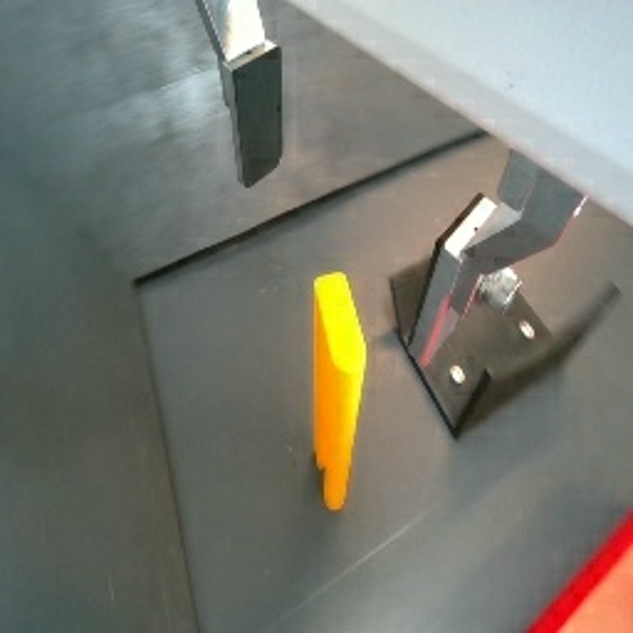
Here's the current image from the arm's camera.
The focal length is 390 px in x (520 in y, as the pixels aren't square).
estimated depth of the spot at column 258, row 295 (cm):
36.6
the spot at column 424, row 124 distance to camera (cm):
44.0
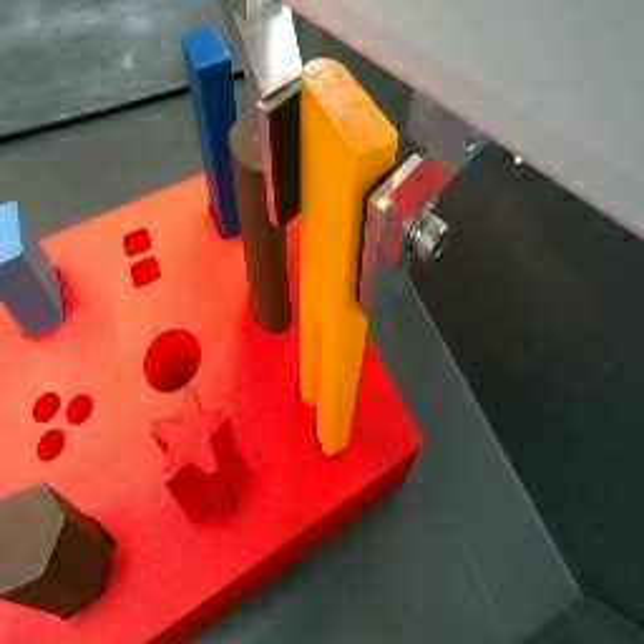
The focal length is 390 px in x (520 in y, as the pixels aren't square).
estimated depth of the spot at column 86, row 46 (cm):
42.5
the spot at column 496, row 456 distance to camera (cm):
27.8
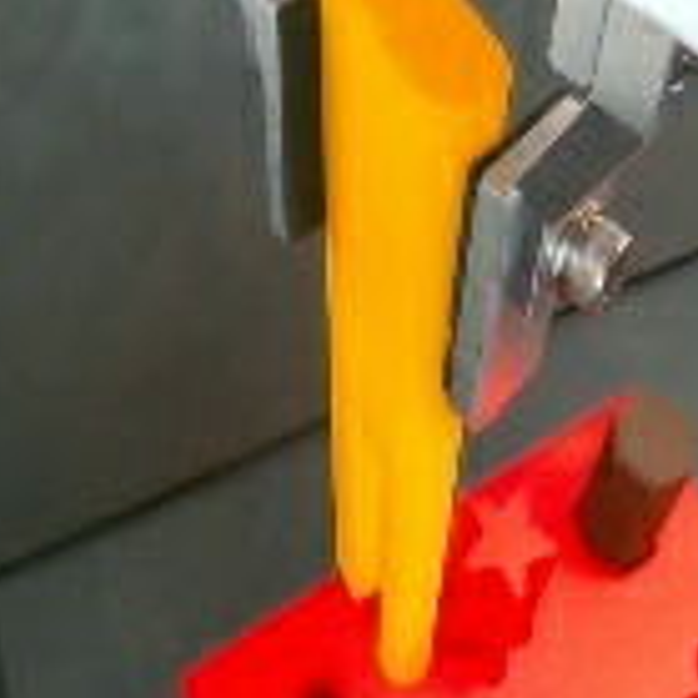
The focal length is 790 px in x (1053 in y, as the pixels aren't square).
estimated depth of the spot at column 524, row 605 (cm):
27.9
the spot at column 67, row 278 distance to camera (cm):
36.4
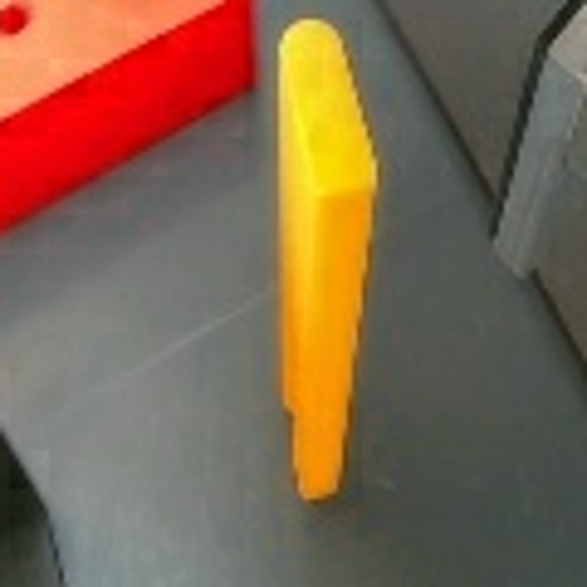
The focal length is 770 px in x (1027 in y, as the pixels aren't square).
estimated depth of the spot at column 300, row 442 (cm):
26.2
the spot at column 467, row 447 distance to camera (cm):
30.3
